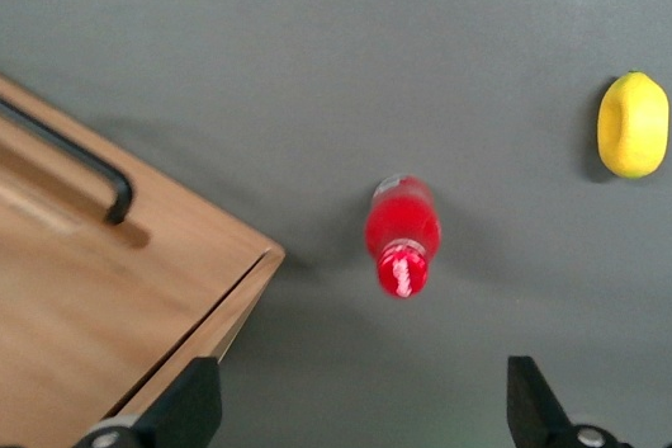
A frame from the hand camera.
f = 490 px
Hit the yellow lemon from its right side, as seen in the image: would it move toward the picture's middle? -> Yes
With x increasing toward the image's left edge, which of the yellow lemon or the bottle at (403, 235) has the larger x? -> The bottle
Sorting by position in the frame with the lowest in the image listed first, which of the bottle at (403, 235) or the yellow lemon comes first? -> The bottle
